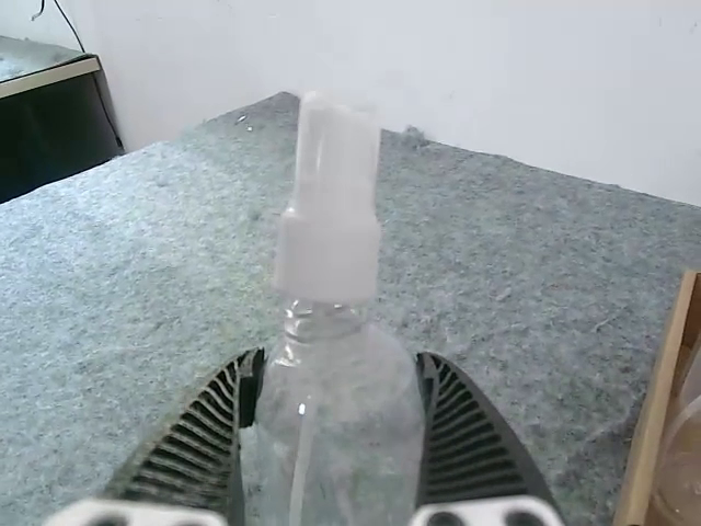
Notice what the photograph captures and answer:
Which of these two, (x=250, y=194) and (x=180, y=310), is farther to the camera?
(x=250, y=194)

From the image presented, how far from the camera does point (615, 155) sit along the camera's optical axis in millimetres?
439

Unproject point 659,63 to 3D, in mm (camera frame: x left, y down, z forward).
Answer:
(-230, -154, 380)

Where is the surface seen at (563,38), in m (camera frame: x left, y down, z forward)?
(-0.172, -0.190, 0.419)

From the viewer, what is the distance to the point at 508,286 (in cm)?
36.2

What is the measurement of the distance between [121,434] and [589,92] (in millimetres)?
440

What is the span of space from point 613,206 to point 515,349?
196mm

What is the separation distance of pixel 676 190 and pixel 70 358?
19.29 inches

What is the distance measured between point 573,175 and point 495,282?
7.14 inches

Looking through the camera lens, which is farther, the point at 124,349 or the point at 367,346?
the point at 124,349

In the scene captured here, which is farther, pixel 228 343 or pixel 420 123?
pixel 420 123

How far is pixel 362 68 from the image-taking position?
0.597 m

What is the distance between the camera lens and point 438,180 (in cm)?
49.5

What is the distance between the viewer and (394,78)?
0.568 m

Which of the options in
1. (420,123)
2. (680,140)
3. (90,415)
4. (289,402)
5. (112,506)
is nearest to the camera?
(112,506)

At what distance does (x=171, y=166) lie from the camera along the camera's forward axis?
58.7 centimetres

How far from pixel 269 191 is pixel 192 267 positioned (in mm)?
132

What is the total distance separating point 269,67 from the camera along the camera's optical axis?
720 mm

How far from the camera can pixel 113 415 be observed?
30.3 cm

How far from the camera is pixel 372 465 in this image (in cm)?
12.4

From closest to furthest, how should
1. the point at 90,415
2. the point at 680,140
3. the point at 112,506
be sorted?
the point at 112,506 → the point at 90,415 → the point at 680,140

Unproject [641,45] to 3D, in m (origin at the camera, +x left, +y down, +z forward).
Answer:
(-0.217, -0.169, 0.383)

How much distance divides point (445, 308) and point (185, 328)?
18.8 centimetres
